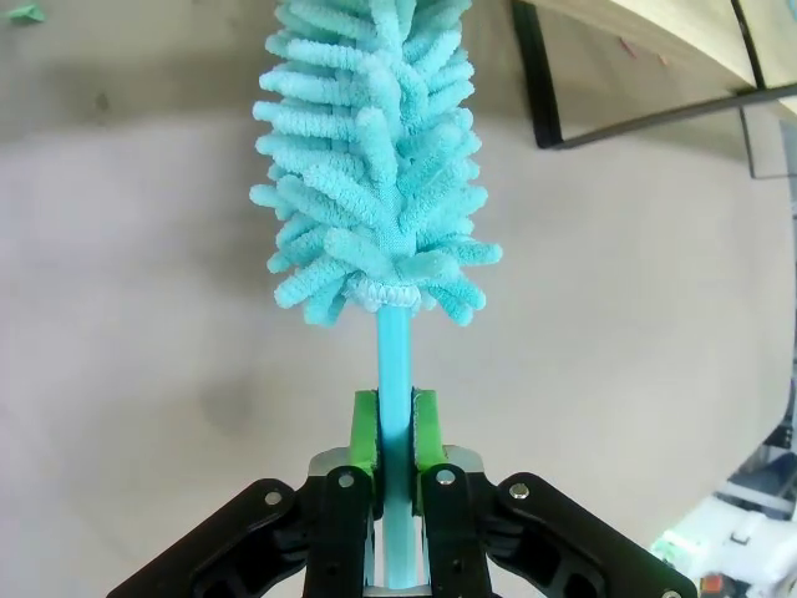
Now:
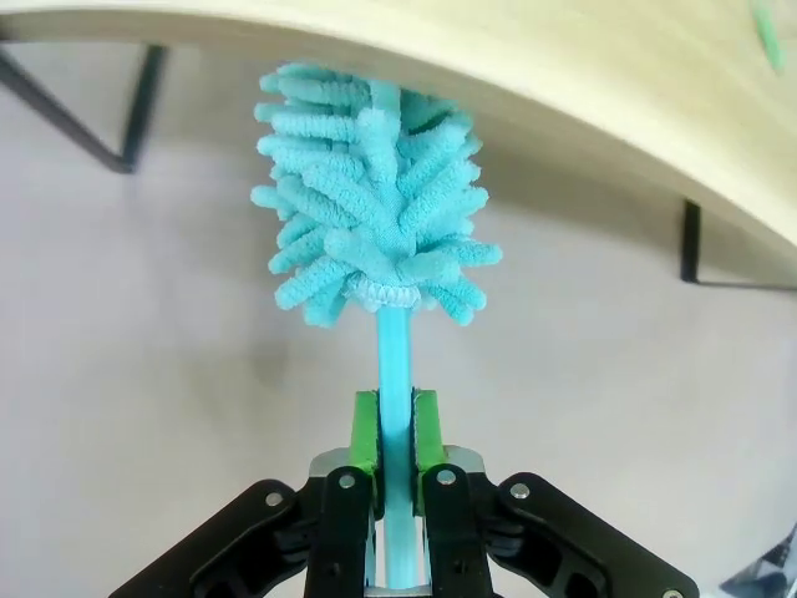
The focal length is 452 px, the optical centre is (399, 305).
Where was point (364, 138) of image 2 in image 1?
moved
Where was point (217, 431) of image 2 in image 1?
[18, 436]
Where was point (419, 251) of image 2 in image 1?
moved
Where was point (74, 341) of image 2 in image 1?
out of view
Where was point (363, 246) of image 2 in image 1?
moved
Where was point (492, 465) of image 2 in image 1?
[329, 417]
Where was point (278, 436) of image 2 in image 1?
[71, 429]
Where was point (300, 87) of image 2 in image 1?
moved
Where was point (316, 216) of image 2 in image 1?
moved
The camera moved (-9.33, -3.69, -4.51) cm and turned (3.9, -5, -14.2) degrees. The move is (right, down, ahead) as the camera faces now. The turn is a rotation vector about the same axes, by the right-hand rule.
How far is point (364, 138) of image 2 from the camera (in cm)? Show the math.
Match in image 1: it moved, so can't triangulate
Depth ~ 11.2 cm
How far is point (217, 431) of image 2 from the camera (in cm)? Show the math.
Match in image 1: (18, 436)
Lens distortion: too large to triangulate
Depth ~ 22.2 cm
